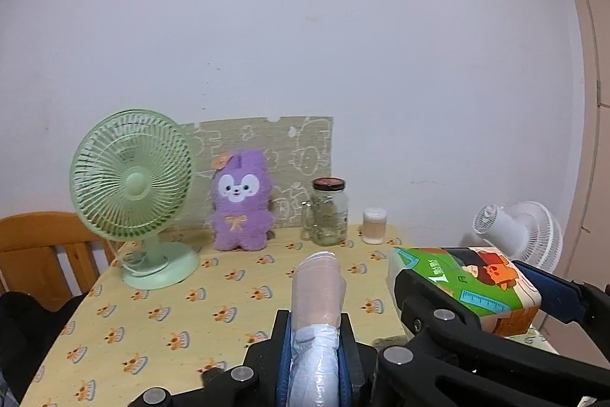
Q1. If I put my fingers on the right side of the green fan, from the camera's view, are they between the green fan and the purple plush?
A1. Yes.

Q2. Which direction word would guide someone correctly about where the purple plush is relative to the green fan, left or right?
A2. Right.

Q3. Assuming the purple plush and the plastic-wrapped roll were identical in real size, which would cover more pixels, the plastic-wrapped roll or the purple plush?
A3. The plastic-wrapped roll.

Q4. If the camera may only move in a straight line, which of the green fan or the plastic-wrapped roll is the longer trip to bump?
A4. The green fan.

Q5. A laser rangefinder at the camera fires one pulse that strikes both the green fan and the purple plush. Does the reflection off the green fan come back later?
A5. No.

